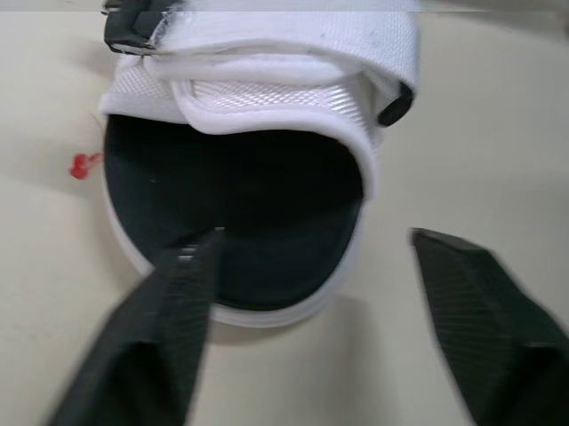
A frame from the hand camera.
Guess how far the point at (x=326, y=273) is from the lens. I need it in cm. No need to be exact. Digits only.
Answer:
11
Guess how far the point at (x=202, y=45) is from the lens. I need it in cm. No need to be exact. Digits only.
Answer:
10
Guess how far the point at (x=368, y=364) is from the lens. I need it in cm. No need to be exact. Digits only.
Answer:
11
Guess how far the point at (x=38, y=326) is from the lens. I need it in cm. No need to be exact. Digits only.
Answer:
10
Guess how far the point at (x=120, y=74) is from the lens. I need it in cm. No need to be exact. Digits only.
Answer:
11
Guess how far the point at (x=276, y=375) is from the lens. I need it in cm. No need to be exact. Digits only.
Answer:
10
